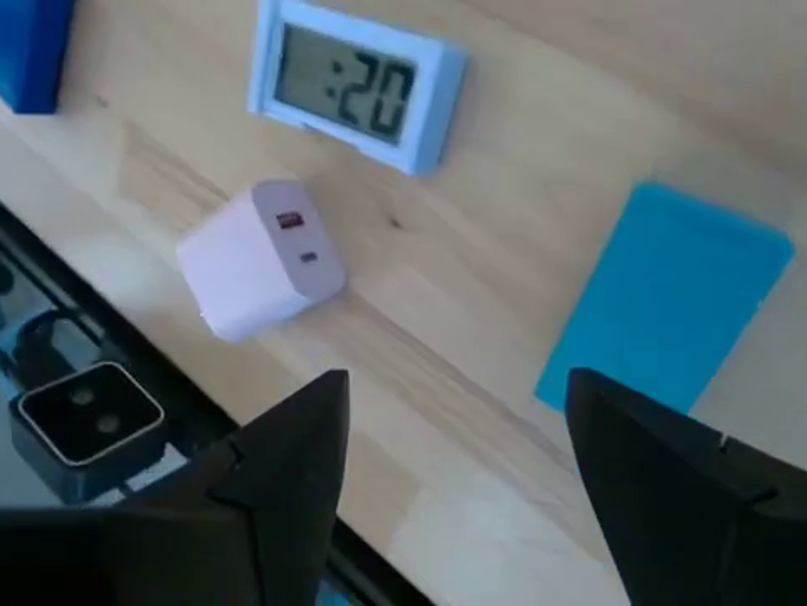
(1) The small white charger cube at pixel (256, 261) sits toward which compass direction, west or east, if this photo was taken with the camera level and looking south?
A: east B: west
Solution: A
(2) In a per-half count of items, which half's total, left or right, does the flat teal rectangle block at pixel (668, 320) add to?
A: left B: right
Solution: B
(3) With y measured upward from the image's bottom edge, which of the flat teal rectangle block at pixel (668, 320) or the dark blue block at pixel (22, 49) comes first when sorting by y descending?
A: the dark blue block B: the flat teal rectangle block
Solution: A
(4) If a point cloud filter discards everything nearer than a cutoff distance, which of the dark blue block at pixel (22, 49) or the flat teal rectangle block at pixel (668, 320) could survive while the other is cut?
A: the dark blue block B: the flat teal rectangle block
Solution: A
(5) Does reaching the flat teal rectangle block at pixel (668, 320) with the camera take a longer move than reaching the dark blue block at pixel (22, 49)?
A: yes B: no
Solution: B
(6) One statement says the flat teal rectangle block at pixel (668, 320) is right of the image centre; another says it is left. Which should be rejected, the first or the second?
A: the second B: the first
Solution: A
